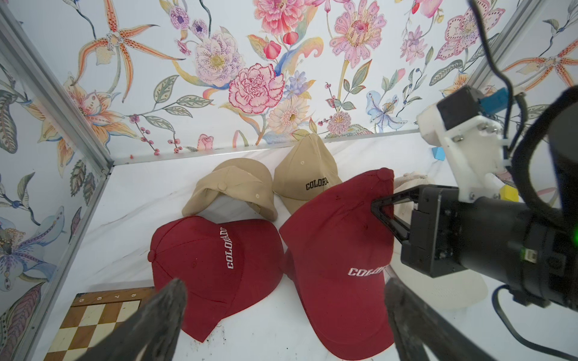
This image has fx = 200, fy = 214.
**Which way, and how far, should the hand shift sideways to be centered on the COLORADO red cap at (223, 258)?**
10.3 centimetres left

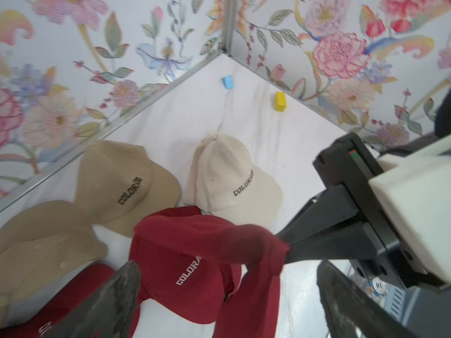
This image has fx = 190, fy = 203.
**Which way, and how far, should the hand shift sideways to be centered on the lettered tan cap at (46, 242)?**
32.2 centimetres left

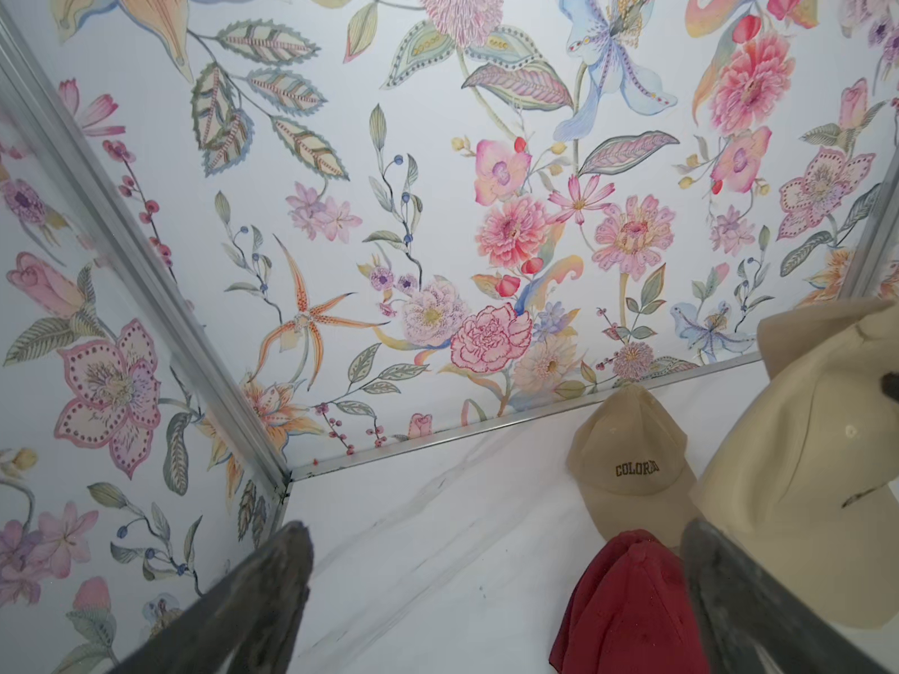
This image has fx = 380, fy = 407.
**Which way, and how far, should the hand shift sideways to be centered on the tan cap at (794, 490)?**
19.7 centimetres right

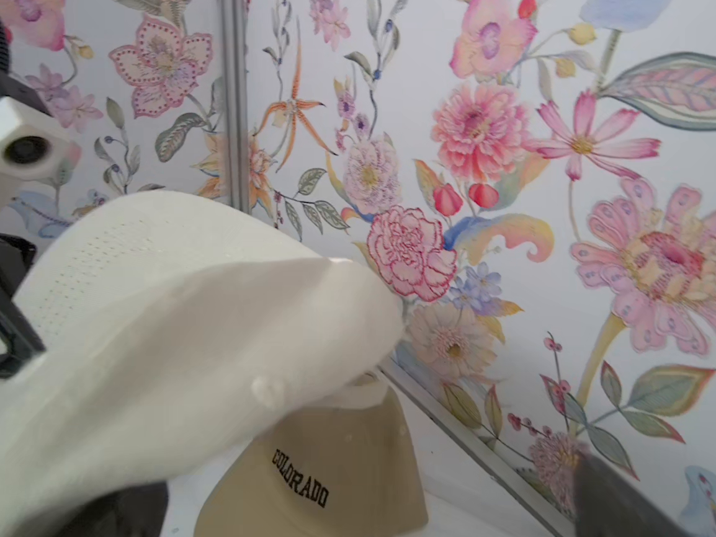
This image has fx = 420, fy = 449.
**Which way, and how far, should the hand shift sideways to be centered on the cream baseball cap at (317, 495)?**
5.1 centimetres left

